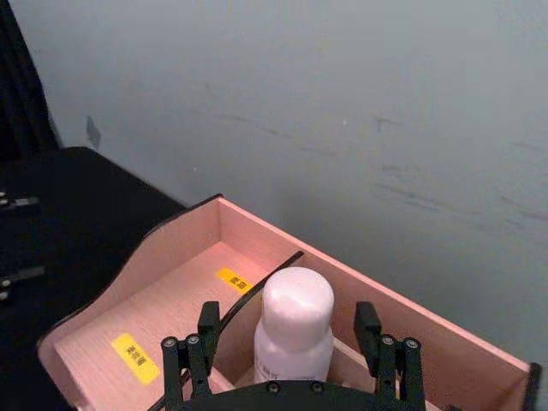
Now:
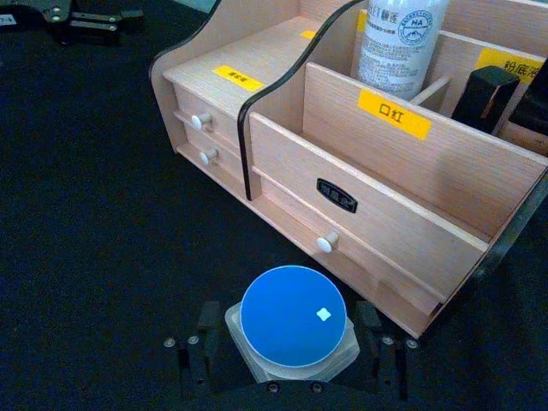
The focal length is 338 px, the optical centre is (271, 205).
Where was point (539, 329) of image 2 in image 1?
out of view
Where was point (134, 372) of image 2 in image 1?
out of view
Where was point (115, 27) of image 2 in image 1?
[6, 294]
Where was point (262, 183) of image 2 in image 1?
out of view
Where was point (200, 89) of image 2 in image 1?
[88, 381]
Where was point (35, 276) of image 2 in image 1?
out of view
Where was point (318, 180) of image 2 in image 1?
out of view
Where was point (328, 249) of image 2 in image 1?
out of view
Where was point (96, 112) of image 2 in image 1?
out of view
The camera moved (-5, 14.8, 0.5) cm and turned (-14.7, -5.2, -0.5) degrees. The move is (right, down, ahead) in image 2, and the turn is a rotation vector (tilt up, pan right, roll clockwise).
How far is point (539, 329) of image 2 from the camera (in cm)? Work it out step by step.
Match in image 1: out of view, so can't triangulate
Estimated depth ≈ 21.2 cm
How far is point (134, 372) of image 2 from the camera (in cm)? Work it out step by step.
Match in image 1: out of view, so can't triangulate
Estimated depth ≈ 20.7 cm
